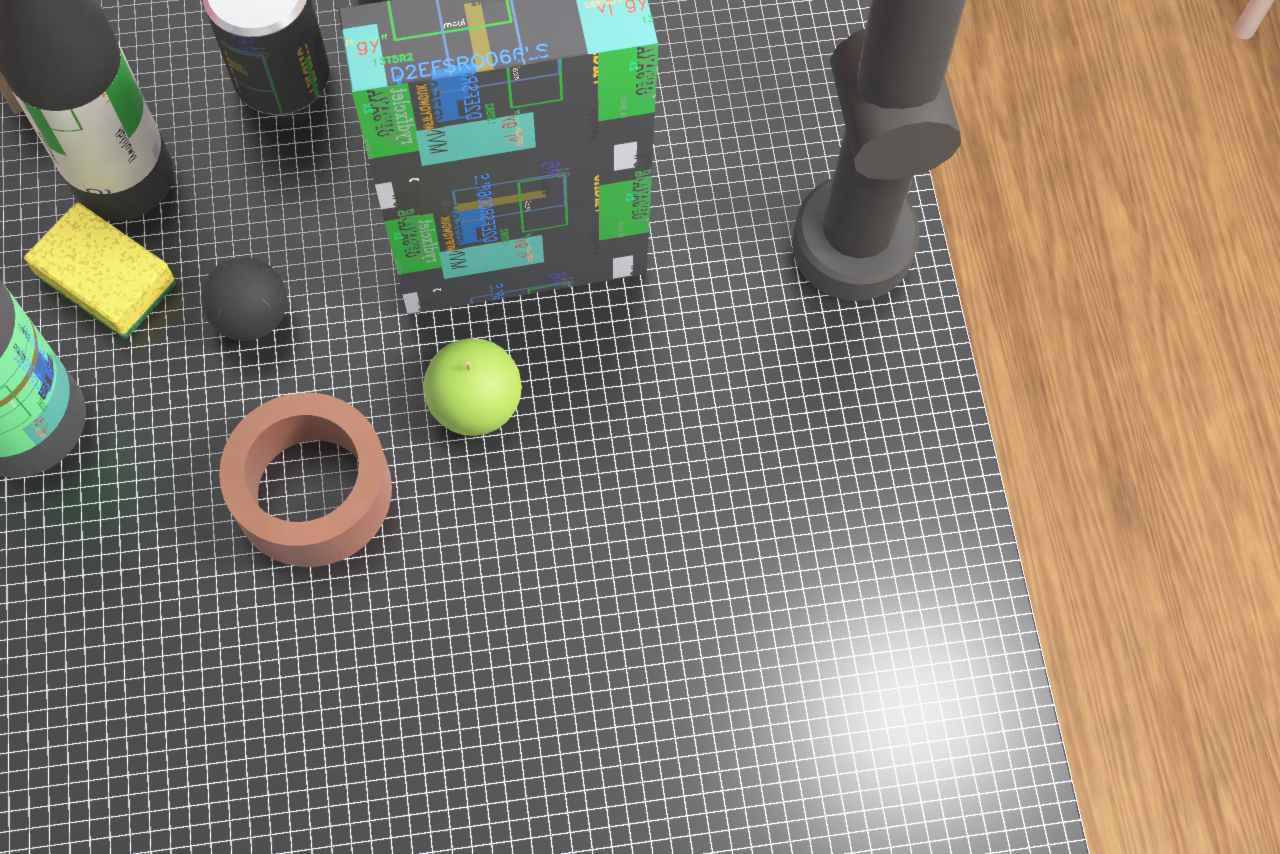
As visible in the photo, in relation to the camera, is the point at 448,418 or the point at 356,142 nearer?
the point at 448,418

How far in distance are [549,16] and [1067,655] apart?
1.306 m

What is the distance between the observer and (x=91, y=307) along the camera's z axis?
1202 millimetres

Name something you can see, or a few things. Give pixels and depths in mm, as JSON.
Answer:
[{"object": "box", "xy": [506, 141], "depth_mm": 1043}]

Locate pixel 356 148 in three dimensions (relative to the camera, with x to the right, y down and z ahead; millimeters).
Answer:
(-213, -209, 1285)

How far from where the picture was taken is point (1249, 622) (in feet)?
6.773

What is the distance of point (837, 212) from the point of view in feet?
3.872

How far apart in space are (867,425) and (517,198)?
0.981ft

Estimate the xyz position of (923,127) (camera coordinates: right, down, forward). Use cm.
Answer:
(17.2, -18.2, 103.8)

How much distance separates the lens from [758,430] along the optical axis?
1.207 m

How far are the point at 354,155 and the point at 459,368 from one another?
0.748ft

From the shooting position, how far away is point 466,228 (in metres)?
1.133

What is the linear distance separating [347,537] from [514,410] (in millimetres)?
144

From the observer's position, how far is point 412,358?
4.011 ft

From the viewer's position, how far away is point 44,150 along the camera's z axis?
4.195 ft

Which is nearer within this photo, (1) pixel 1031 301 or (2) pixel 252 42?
(2) pixel 252 42

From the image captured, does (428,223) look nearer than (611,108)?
No

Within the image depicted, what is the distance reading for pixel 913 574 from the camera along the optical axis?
46.09 inches
